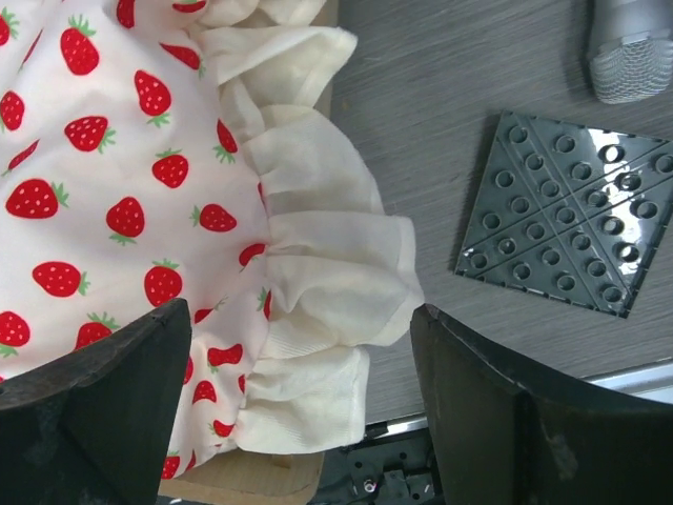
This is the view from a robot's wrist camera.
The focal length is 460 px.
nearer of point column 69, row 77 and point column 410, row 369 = Point column 69, row 77
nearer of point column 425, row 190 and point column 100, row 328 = Point column 100, row 328
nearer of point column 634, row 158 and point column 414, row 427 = Point column 634, row 158
